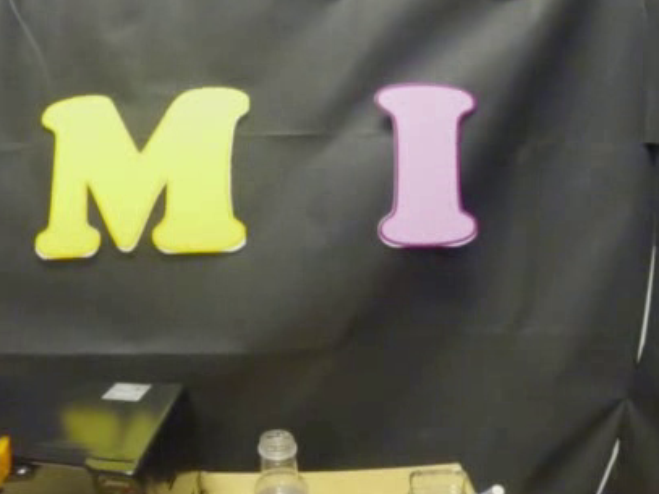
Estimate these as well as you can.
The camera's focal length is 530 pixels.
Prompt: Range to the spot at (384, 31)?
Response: Approximately 79.1 cm.

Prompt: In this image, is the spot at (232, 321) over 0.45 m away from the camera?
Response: Yes

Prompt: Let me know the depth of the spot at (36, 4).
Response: Close to 73.3 cm.

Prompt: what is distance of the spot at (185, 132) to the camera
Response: Around 78.0 cm.

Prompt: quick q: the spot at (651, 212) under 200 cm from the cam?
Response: Yes

